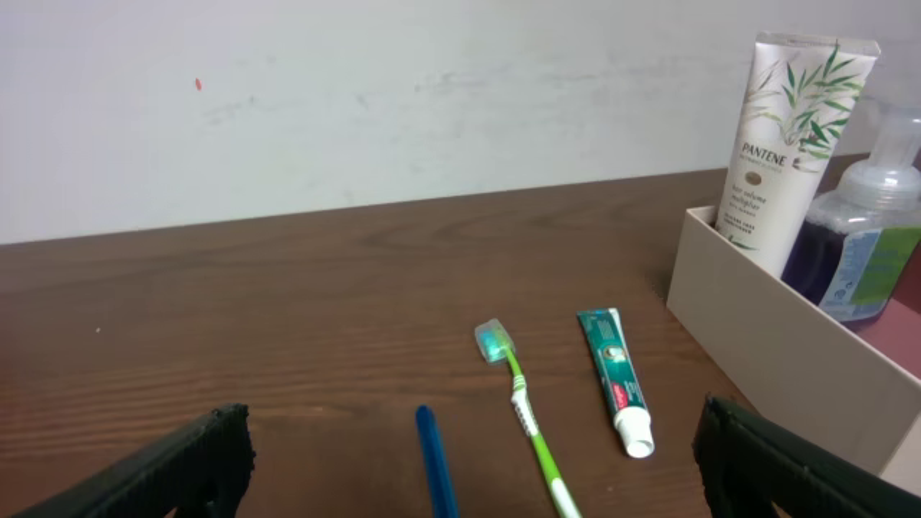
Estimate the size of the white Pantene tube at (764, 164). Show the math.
Real size: about 12.9 cm
Edges: (731, 241), (821, 37)
Size in the image = sqrt((821 - 731)^2 + (241 - 37)^2) = 223 px
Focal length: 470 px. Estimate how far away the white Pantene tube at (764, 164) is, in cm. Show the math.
Distance from the camera = focal length * real size / size in the image = 470 * 12.9 / 223 = 27.2 cm
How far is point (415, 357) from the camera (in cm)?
36.7
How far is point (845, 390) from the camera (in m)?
0.233
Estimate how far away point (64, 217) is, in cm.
58.4
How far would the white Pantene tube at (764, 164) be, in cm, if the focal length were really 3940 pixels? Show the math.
Distance from the camera = focal length * real size / size in the image = 3940 * 12.9 / 223 = 227.9 cm
